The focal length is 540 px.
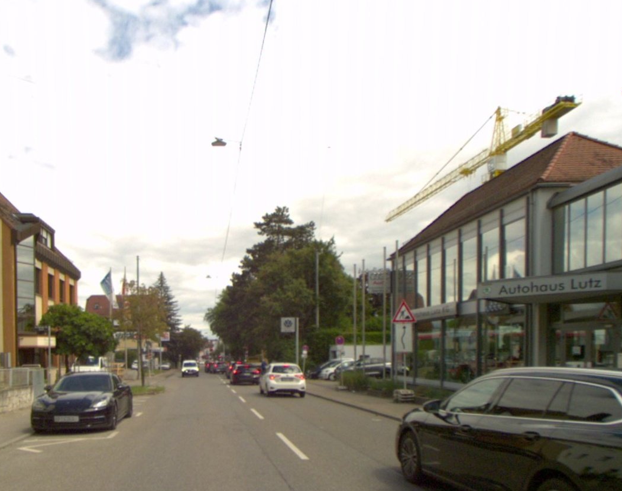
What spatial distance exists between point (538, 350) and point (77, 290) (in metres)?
28.3

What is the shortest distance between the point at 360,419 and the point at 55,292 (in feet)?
76.5

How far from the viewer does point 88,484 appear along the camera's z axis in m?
6.58

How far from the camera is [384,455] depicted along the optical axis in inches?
327

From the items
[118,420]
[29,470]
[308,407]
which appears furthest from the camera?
[308,407]

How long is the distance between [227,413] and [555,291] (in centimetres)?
965

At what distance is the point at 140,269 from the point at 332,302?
18.8 m

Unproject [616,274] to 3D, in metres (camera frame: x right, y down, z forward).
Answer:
(6.65, 0.85, 13.96)

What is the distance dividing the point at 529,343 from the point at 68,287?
26414mm

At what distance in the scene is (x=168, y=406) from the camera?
62.6 ft

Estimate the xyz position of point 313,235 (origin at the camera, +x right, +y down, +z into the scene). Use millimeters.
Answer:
(-368, -723, 55382)

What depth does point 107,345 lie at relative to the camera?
1038 inches

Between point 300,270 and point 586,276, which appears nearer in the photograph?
point 586,276

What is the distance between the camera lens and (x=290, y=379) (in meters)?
22.3

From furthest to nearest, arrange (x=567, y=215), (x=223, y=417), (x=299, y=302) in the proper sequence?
(x=299, y=302)
(x=567, y=215)
(x=223, y=417)

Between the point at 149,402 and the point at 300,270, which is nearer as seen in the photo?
the point at 149,402

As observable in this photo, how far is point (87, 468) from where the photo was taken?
7.53 metres

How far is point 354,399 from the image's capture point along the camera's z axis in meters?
18.2

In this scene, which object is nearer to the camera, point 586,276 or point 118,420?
point 118,420

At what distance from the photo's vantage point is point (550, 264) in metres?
17.8

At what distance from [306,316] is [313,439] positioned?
49100 millimetres

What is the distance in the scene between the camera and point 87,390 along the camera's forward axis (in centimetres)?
1406

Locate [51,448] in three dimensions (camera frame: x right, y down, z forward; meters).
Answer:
(-5.18, 3.96, 9.46)
